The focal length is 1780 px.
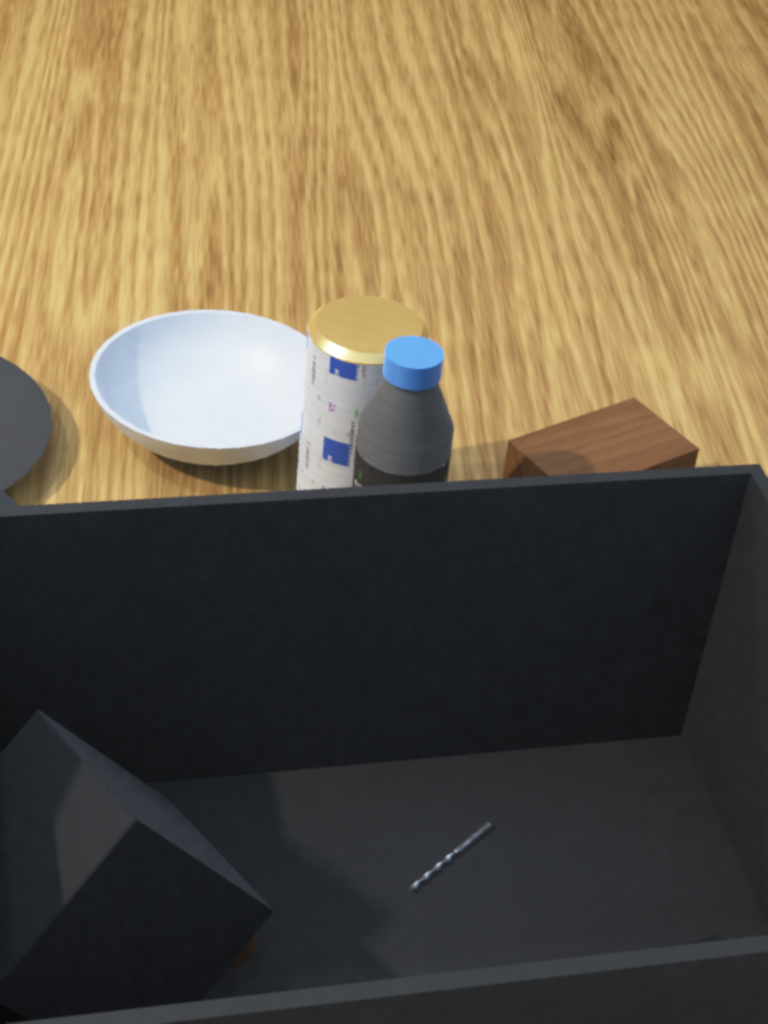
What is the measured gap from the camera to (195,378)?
110.7cm

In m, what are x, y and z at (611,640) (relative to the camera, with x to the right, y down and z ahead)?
(0.108, 0.061, 0.847)

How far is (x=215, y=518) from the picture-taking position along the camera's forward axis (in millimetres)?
752

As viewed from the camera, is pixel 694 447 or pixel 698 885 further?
pixel 694 447

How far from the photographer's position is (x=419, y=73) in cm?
150.3

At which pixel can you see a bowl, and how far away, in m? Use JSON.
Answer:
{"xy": [204, 385], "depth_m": 1.106}

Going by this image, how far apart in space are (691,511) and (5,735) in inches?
12.89

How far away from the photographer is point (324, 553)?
2.547 feet

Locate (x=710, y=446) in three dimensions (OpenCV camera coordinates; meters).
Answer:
(0.204, -0.041, 1.108)

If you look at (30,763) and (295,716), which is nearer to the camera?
(30,763)

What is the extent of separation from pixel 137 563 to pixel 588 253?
2.039 feet

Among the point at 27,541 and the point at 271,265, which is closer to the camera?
the point at 27,541

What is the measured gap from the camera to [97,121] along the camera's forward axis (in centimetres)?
138.4

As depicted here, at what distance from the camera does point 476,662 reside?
838 millimetres

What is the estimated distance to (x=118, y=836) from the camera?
2.125 ft

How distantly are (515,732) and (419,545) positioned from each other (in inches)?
5.45

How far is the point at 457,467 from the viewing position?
1068 millimetres

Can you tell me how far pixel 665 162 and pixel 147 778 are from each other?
0.775 m
